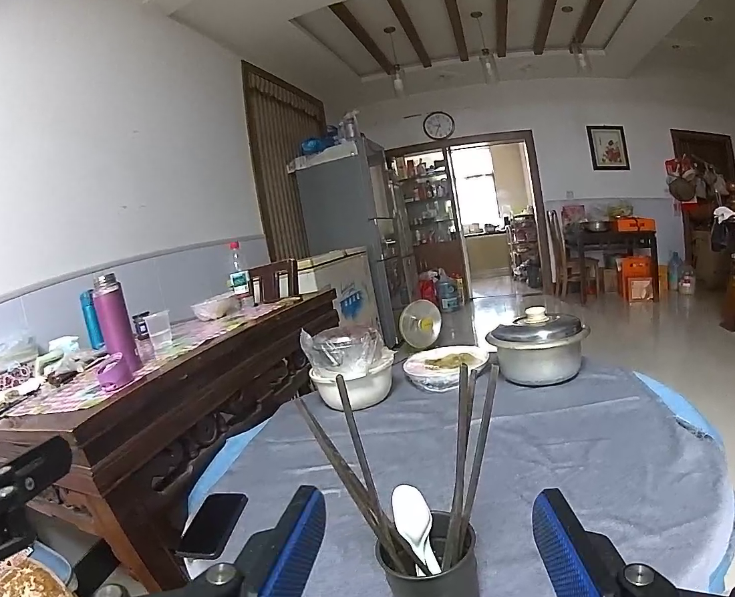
- What's the distance from my viewpoint to the spot at pixel (x=651, y=191)? Tell me briefly.
- I'd say 406 cm.
- What's the distance from my viewpoint to the spot at pixel (x=251, y=224)? Tell me briefly.
- I'd say 282 cm.
- What's the distance from my viewpoint to the spot at pixel (x=259, y=129)? Tell me briefly.
- I'd say 302 cm.
- What's the distance from my viewpoint to the spot at pixel (x=674, y=266)? Tell me briefly.
- I'd say 389 cm.
